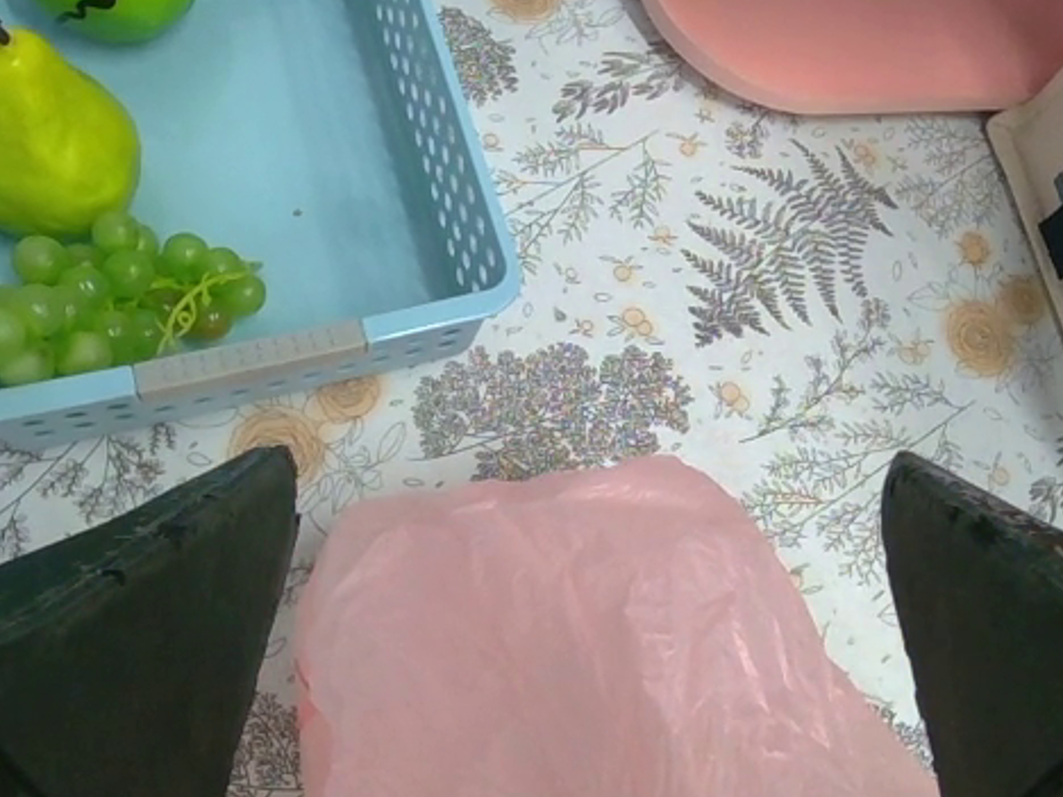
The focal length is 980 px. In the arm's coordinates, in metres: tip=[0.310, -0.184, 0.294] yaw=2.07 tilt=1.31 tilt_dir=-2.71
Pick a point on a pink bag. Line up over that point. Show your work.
Pink bag: at (521, 593)
Where the gripper would land: (479, 601)
Offset right in the picture ≈ 0.011 m
Offset up in the picture ≈ 0.002 m
Picture right, in the arm's axes = (cos(yaw), sin(yaw)) = (cos(2.07), sin(2.07)) = (-0.479, 0.878)
Picture up, in the arm's axes = (-sin(yaw), cos(yaw)) = (-0.878, -0.479)
Move = offset right × picture right + offset up × picture up = 0.011 × (-0.479, 0.878) + 0.002 × (-0.878, -0.479) = (-0.007, 0.009) m
Target = tip + move = (0.310, -0.184) + (-0.007, 0.009) = (0.303, -0.175) m
Distance to move = √((-0.007)² + 0.009²) = 0.011 m
Lined up to begin with (within 0.02 m)? 0.011 < 0.02, so yes
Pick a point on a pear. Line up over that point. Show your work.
Pear: at (51, 146)
Where the gripper would land: (479, 601)
Offset right in the picture ≈ -0.162 m
Offset up in the picture ≈ 0.179 m
Picture right, in the arm's axes = (cos(yaw), sin(yaw)) = (cos(2.07), sin(2.07)) = (-0.479, 0.878)
Picture up, in the arm's axes = (-sin(yaw), cos(yaw)) = (-0.878, -0.479)
Move = offset right × picture right + offset up × picture up = -0.162 × (-0.479, 0.878) + 0.179 × (-0.878, -0.479) = (-0.080, -0.228) m
Target = tip + move = (0.310, -0.184) + (-0.080, -0.228) = (0.230, -0.412) m
Distance to move = √((-0.080)² + (-0.228)²) = 0.242 m
Lined up to begin with (within 0.02 m)? 0.242 ≥ 0.02, so no
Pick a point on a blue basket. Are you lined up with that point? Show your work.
Blue basket: at (312, 155)
Where the gripper would land: (479, 601)
Offset right in the picture ≈ -0.072 m
Offset up in the picture ≈ 0.234 m
Picture right, in the arm's axes = (cos(yaw), sin(yaw)) = (cos(2.07), sin(2.07)) = (-0.479, 0.878)
Picture up, in the arm's axes = (-sin(yaw), cos(yaw)) = (-0.878, -0.479)
Move = offset right × picture right + offset up × picture up = -0.072 × (-0.479, 0.878) + 0.234 × (-0.878, -0.479) = (-0.171, -0.175) m
Target = tip + move = (0.310, -0.184) + (-0.171, -0.175) = (0.139, -0.359) m
Distance to move = √((-0.171)² + (-0.175)²) = 0.245 m
Lined up (within 0.02 m)? 0.245 ≥ 0.02, so no
